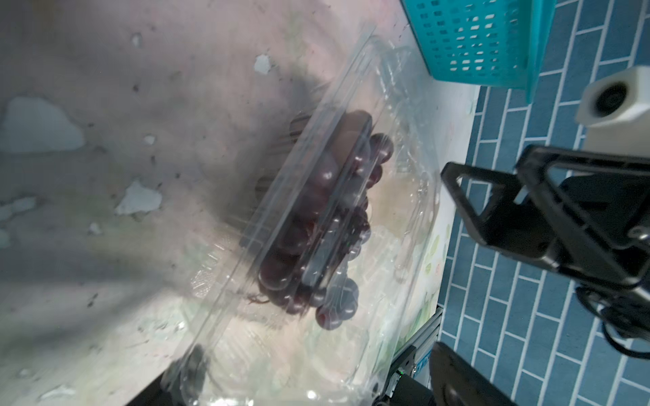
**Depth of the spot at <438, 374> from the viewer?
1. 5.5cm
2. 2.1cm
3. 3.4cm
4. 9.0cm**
4.

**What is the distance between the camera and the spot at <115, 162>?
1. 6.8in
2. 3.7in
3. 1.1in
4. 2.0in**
2.

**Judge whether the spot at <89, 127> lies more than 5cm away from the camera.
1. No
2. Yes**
2.

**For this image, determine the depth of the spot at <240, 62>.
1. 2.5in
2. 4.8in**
2.

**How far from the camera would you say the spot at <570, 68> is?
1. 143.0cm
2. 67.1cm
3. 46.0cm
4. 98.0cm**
3.

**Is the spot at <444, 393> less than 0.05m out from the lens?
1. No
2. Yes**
1.

